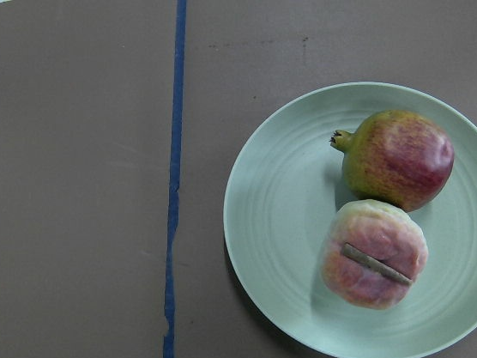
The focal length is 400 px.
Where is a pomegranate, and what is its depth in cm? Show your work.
Position in the image: (395, 159)
Opposite edges: (376, 113), (418, 208)
Size in pixels = √((418 - 376)² + (208 - 113)²) = 104 px
Actual size ≈ 7.8 cm
Depth = focal length × actual size / size in pixels = 400 × 7.8 / 104 = 30.0 cm
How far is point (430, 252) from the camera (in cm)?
32.8
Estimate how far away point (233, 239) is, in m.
0.34
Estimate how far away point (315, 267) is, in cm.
34.1
